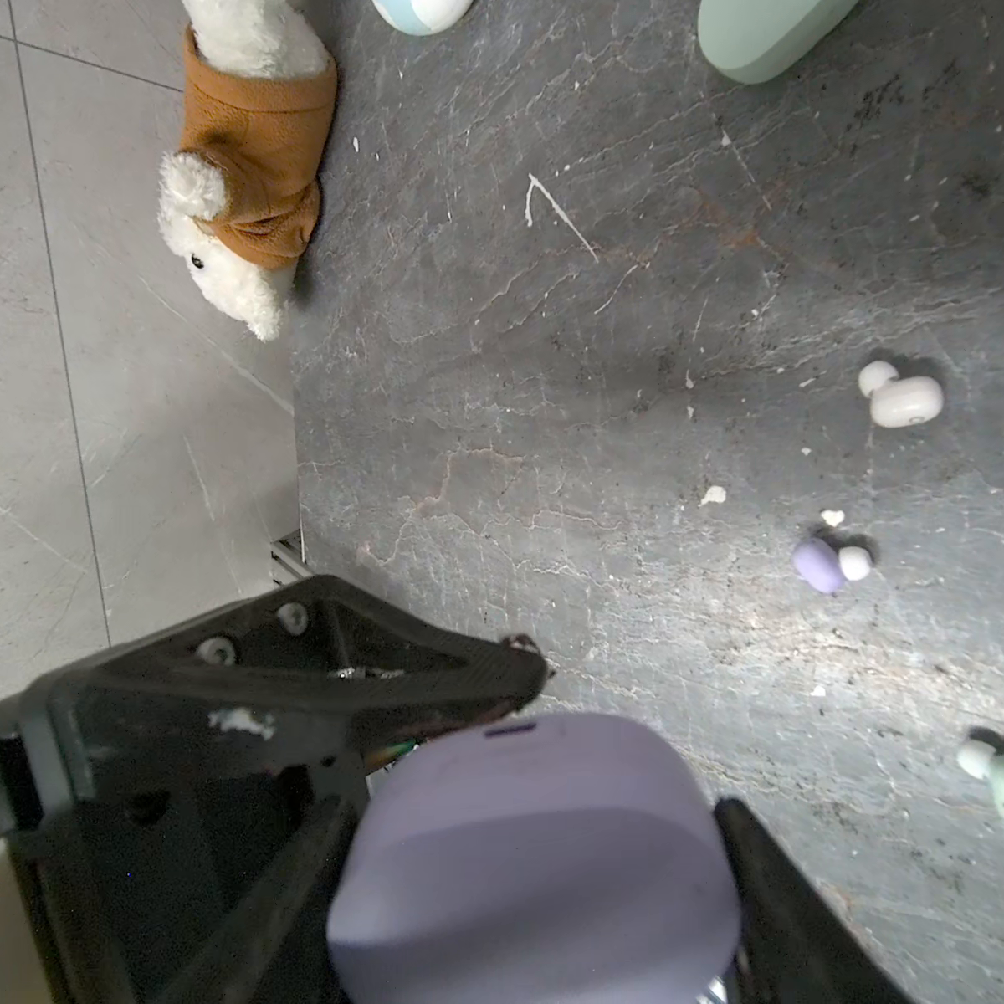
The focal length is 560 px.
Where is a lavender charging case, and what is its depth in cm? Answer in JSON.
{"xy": [536, 880], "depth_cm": 7.2}
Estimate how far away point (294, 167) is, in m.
0.44
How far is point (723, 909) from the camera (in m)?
0.08
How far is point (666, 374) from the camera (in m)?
0.27
